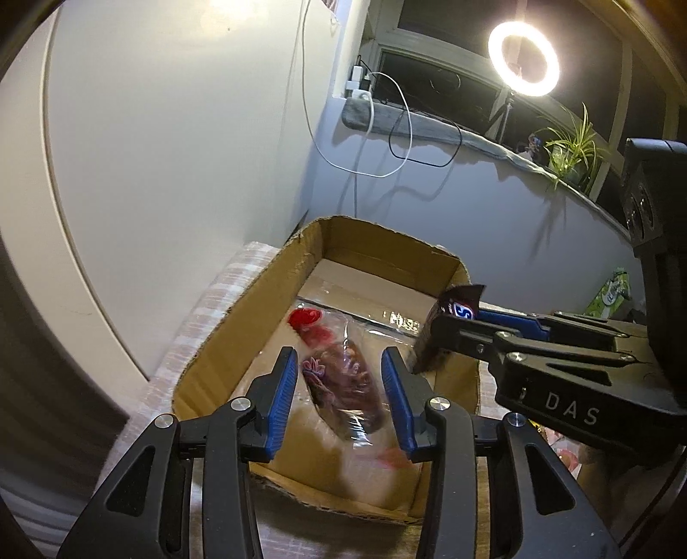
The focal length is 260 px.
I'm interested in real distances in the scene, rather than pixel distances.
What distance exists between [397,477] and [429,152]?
65.8cm

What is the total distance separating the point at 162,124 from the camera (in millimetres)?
129

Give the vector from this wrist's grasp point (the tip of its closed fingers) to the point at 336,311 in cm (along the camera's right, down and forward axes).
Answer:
(-0.2, -0.9, 13.1)

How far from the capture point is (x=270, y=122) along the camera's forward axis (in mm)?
304

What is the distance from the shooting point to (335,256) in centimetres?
32.0

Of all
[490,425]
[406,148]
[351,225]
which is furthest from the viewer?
[406,148]

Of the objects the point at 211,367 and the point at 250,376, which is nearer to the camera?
the point at 211,367

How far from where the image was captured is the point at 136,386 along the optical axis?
15.5 centimetres

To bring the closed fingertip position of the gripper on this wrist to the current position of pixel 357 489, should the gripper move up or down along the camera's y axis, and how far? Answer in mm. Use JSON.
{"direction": "down", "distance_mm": 103}

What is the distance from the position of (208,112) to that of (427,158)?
558 mm

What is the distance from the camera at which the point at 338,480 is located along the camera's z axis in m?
0.14

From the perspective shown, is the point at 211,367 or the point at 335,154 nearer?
the point at 211,367

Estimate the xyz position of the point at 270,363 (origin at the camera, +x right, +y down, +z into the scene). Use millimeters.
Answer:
(-56, 64, 206)

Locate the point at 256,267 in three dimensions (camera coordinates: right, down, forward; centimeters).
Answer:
(-9.7, -2.1, 30.0)

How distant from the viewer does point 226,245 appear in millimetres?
301

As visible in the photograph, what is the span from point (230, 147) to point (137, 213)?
0.452ft

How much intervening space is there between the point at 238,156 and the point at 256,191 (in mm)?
86

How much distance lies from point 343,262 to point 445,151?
1.542 feet

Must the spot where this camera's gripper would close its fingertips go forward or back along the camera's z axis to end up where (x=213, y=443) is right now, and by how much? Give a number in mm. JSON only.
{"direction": "back", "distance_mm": 74}

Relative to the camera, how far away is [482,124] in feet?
3.45

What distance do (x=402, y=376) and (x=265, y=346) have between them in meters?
0.15

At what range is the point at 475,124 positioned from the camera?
42.01 inches

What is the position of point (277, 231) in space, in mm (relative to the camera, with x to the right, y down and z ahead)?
(-119, -106, 498)

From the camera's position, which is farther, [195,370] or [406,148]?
[406,148]

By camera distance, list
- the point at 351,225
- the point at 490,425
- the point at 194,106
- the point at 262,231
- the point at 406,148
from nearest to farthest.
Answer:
1. the point at 490,425
2. the point at 194,106
3. the point at 351,225
4. the point at 262,231
5. the point at 406,148

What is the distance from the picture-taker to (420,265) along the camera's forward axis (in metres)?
0.29

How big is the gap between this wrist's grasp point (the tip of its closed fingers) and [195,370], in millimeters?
84
